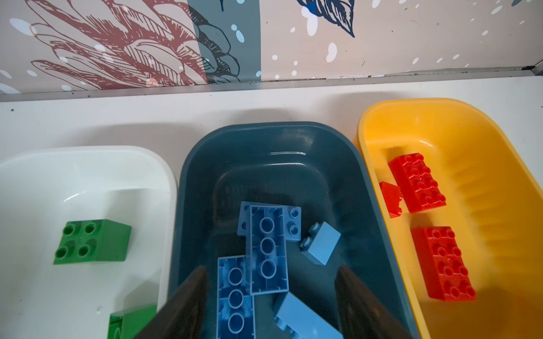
<question>How wide is the blue oblong plastic brick at (266, 274), for grasping purposes?
A. 7.3 centimetres B. 0.8 centimetres C. 1.7 centimetres D. 3.5 centimetres</question>
<answer>D. 3.5 centimetres</answer>
<question>Figure out whether the blue oblong plastic brick at (266, 274) or the yellow tub is nearer the camera.
A. the yellow tub B. the blue oblong plastic brick</question>
<answer>B. the blue oblong plastic brick</answer>
<question>How distant is the yellow tub at (493, 211) from the blue oblong plastic brick at (266, 274)?
A. 25.7 centimetres B. 100.9 centimetres C. 13.0 centimetres D. 51.0 centimetres</question>
<answer>A. 25.7 centimetres</answer>
